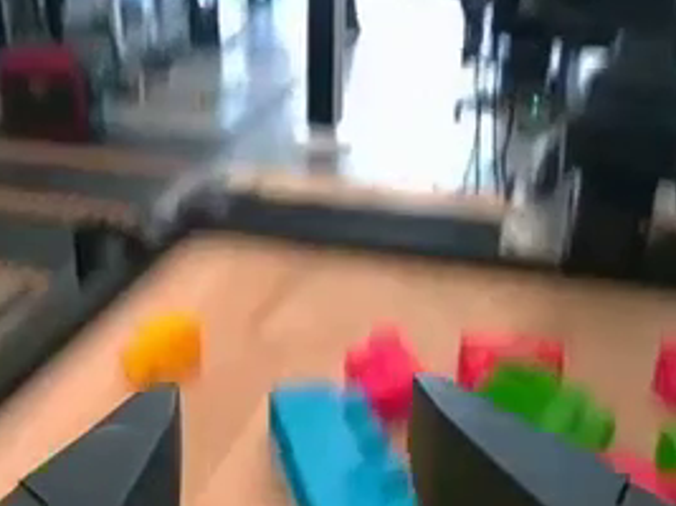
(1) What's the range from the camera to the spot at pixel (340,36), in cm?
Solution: The depth is 381.7 centimetres.
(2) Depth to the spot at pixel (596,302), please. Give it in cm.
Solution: Maybe 66.8 centimetres.
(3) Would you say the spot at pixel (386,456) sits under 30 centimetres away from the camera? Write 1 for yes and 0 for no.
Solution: 0
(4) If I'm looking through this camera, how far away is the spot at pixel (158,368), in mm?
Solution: 551 millimetres or so.
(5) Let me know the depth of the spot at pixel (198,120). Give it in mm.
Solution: Close to 4187 millimetres.
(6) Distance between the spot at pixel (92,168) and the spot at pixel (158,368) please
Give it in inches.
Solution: Estimated: 125.4 inches.
